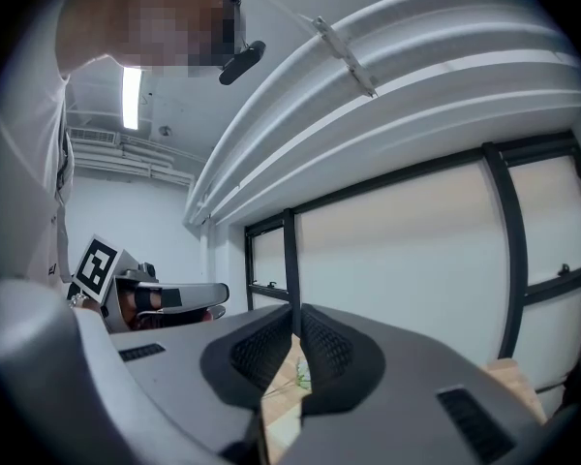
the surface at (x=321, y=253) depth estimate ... 1.223 meters.
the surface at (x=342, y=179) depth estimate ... 0.934 meters.
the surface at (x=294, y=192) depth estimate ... 1.108 meters.
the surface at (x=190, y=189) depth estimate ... 2.094 meters.
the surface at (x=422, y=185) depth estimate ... 0.698 meters.
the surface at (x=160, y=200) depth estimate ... 1.974 meters.
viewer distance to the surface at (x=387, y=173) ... 0.817 meters.
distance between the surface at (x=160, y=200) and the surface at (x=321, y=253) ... 2.664 meters.
